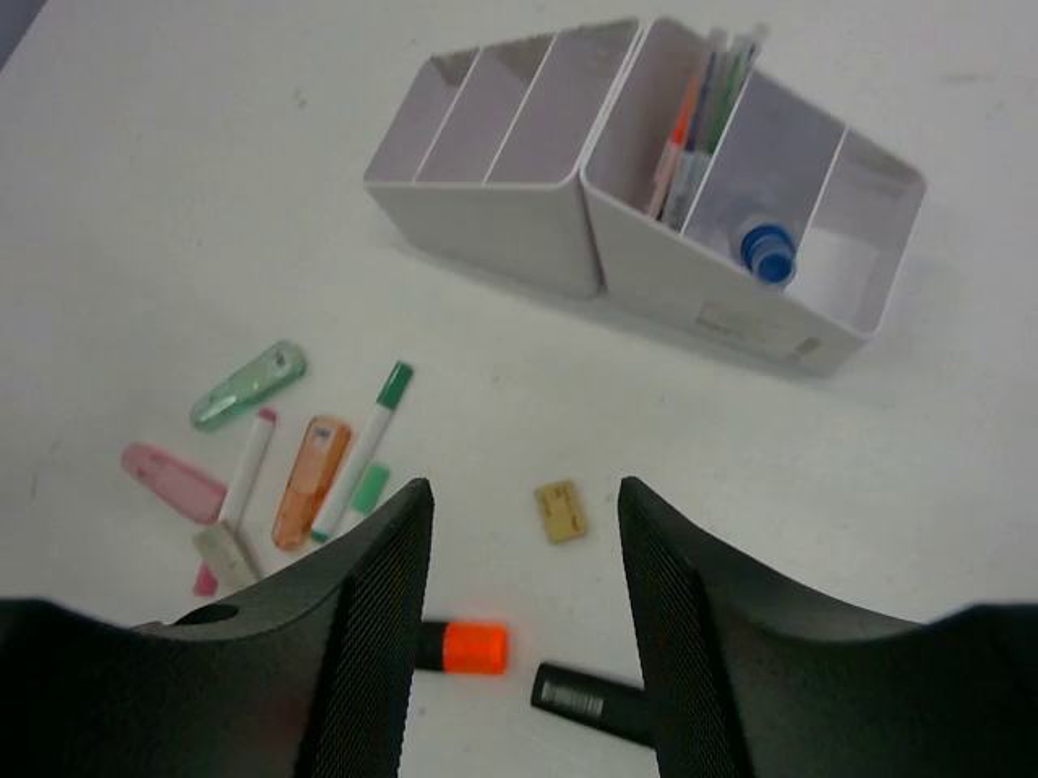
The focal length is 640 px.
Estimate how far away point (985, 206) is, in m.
0.37
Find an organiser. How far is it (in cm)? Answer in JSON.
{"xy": [516, 158], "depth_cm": 30.6}
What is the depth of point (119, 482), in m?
0.43
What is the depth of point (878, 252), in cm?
37.2
